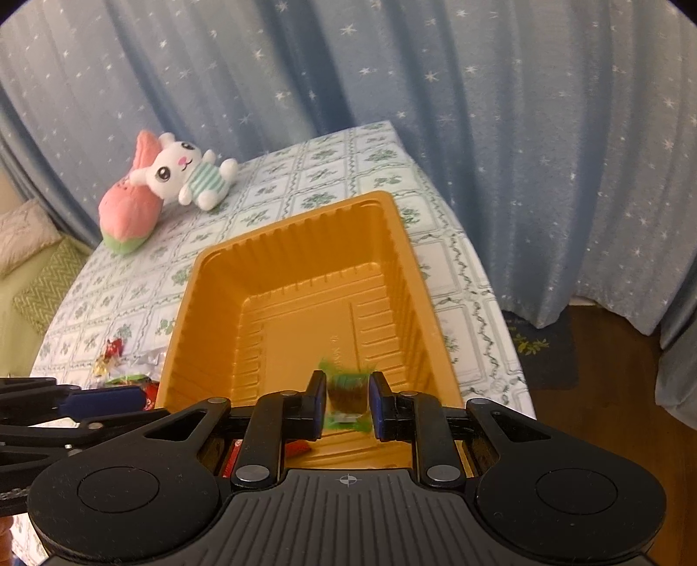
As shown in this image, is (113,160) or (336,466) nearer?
(336,466)

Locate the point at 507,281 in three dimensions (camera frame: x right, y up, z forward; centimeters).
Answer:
(49.9, 6.1, 93.3)

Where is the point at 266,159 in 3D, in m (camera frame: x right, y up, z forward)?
(-0.175, 0.308, 0.644)

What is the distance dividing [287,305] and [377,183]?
0.220m

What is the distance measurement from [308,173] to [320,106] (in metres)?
0.258

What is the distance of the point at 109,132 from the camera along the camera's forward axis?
2.417 feet

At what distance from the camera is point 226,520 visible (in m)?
0.042

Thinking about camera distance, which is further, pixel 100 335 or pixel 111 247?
pixel 111 247

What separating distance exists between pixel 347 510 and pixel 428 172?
31.20 inches

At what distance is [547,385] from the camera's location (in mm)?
873

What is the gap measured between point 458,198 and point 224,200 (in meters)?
0.575

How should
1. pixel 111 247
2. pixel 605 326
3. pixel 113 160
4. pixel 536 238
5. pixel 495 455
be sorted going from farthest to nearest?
pixel 605 326 > pixel 113 160 > pixel 536 238 > pixel 111 247 > pixel 495 455

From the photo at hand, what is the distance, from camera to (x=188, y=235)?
0.514 meters

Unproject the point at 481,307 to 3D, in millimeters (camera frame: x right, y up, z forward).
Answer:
(114, -5, 262)

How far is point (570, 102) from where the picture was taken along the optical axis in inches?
17.21

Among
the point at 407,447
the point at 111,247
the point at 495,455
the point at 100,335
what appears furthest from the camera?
the point at 111,247

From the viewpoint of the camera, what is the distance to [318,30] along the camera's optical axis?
1.692 feet

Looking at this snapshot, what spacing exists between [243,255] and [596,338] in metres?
1.152

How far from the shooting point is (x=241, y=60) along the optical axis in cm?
52.2

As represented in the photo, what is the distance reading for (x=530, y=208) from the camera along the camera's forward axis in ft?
2.293

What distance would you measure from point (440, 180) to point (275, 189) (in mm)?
444

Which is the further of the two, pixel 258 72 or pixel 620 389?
pixel 620 389

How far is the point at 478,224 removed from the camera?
0.827m
